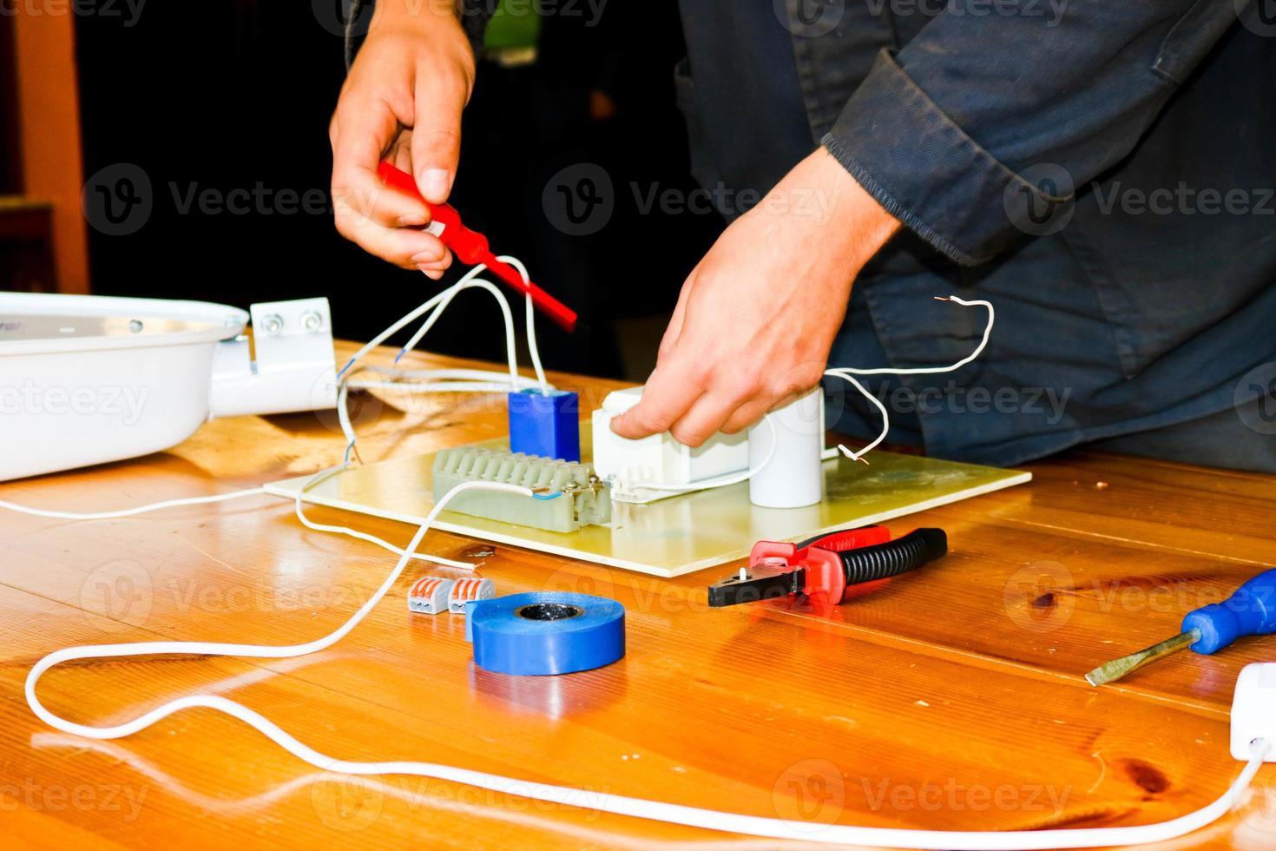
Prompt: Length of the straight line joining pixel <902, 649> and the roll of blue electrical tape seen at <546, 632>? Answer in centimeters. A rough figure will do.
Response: Best guess: 18 cm.

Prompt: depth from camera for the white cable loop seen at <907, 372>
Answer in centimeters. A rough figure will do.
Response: Estimated at 133 cm.

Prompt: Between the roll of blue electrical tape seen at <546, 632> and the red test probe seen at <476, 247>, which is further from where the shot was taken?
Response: Farther: the red test probe

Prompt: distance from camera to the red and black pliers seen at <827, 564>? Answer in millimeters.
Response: It's about 1039 mm away.

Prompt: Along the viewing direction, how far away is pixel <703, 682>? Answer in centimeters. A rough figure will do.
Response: Approximately 95 cm.

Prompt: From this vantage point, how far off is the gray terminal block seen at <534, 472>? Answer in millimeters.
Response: Looks like 1171 mm.

